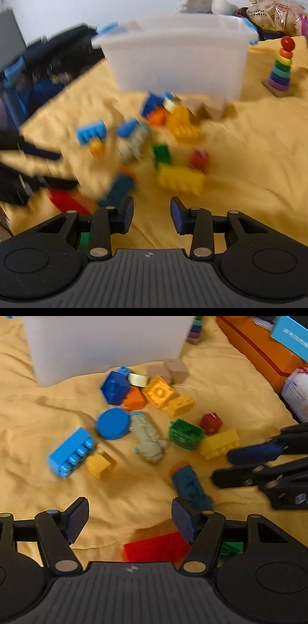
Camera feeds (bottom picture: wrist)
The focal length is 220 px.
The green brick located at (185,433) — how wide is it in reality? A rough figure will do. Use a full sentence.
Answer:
The green brick located at (185,433) measures 4 centimetres across.
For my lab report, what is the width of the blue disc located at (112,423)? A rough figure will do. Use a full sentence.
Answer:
A gripper closing on the blue disc located at (112,423) needs an opening of about 4 centimetres.
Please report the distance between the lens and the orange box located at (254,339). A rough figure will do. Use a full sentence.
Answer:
In camera coordinates, the orange box located at (254,339) has a depth of 36 centimetres.
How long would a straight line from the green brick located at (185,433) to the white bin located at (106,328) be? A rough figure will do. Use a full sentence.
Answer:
The actual distance between the green brick located at (185,433) and the white bin located at (106,328) is close to 15 centimetres.
